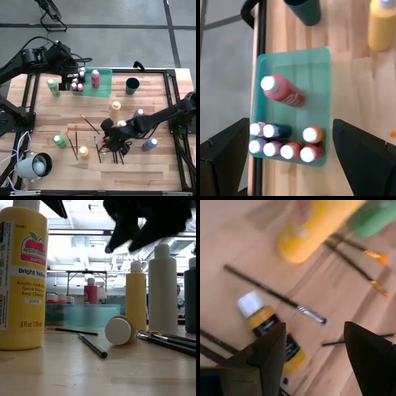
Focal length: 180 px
10 cm forward along the gripper axis — would that still leave it short of the red bottle seen at column 283, row 92? yes
With a tolerance of 2 cm, is the gripper pointed at the red bottle seen at column 283, row 92? no
